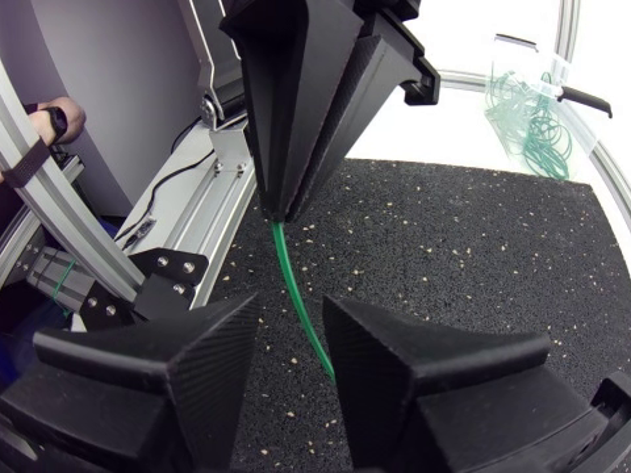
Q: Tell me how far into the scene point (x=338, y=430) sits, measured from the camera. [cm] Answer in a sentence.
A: The camera is separated from point (x=338, y=430) by 22.3 cm.
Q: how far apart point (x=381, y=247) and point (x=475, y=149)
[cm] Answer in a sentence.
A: Point (x=475, y=149) lies at a distance from point (x=381, y=247) of about 29.3 cm.
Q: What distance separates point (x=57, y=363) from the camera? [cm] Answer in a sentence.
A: Point (x=57, y=363) is at a depth of 3.4 cm.
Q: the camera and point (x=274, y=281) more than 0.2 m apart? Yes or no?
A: Yes
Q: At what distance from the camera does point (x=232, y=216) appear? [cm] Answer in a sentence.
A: From the lens, point (x=232, y=216) is about 37.1 cm away.
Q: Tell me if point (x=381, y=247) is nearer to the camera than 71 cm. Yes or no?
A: Yes
